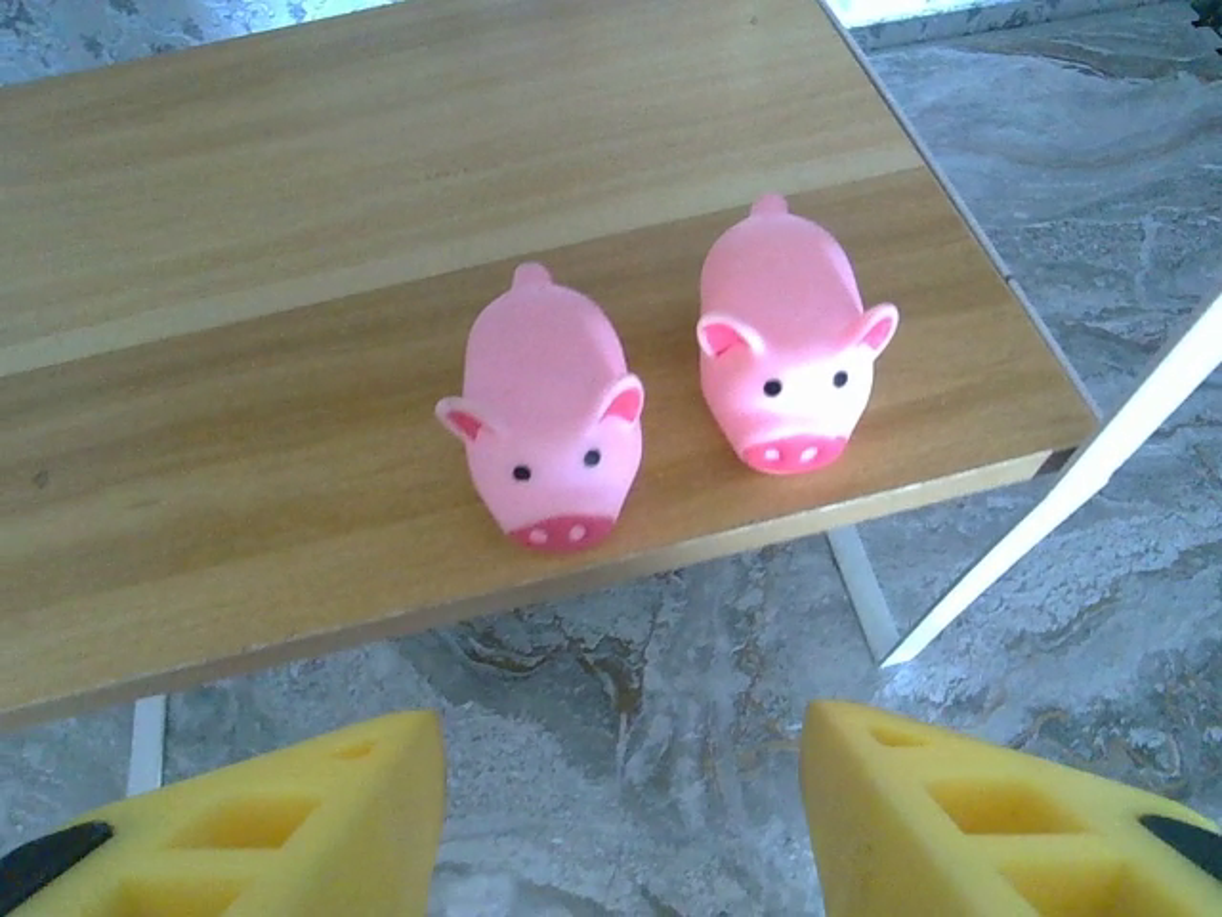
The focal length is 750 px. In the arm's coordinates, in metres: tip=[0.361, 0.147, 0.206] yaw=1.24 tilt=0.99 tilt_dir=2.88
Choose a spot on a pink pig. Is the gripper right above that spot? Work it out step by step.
Pink pig: pixel (791, 344)
Spot straight below the gripper: (682, 848)
Error right in the image ≈ 0.029 m
Error up in the image ≈ 0.061 m
Image right, in the arm's axes = (cos(yaw), sin(yaw)) = (cos(1.24), sin(1.24)) = (0.325, 0.946)
Image up, in the arm's axes = (-sin(yaw), cos(yaw)) = (-0.946, 0.325)
Move = error right × image right + error up × image up = 0.029 × (0.325, 0.946) + 0.061 × (-0.946, 0.325) = (-0.048, 0.047) m
New position = tip + move = (0.361, 0.147) + (-0.048, 0.047) = (0.313, 0.194) m
Length of the move = √((-0.048)² + 0.047²) = 0.067 m
Lined up (within 0.02 m)? 0.067 ≥ 0.02, so no
